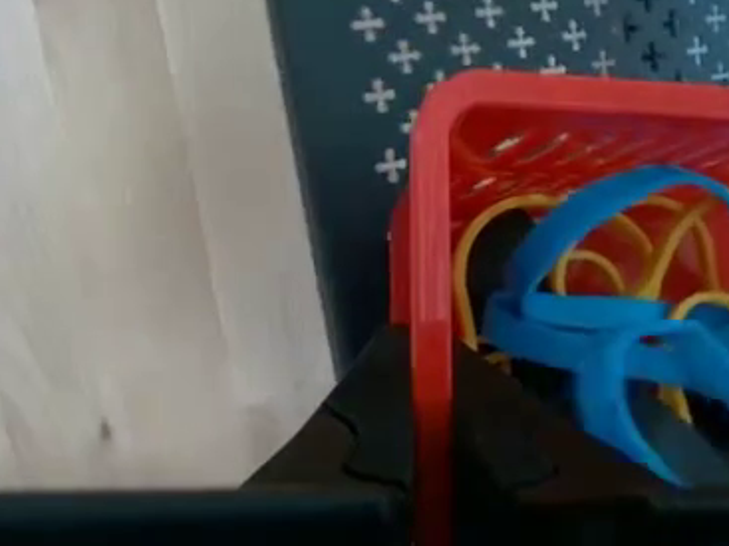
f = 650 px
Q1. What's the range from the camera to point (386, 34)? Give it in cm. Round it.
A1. About 14 cm.

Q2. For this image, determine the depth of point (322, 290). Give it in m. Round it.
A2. About 0.15 m.

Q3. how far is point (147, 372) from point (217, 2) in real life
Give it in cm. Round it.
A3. About 16 cm.

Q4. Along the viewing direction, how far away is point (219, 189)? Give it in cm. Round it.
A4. About 29 cm.

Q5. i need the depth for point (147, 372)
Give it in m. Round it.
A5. About 0.29 m.

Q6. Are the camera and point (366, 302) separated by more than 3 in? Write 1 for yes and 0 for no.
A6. 1

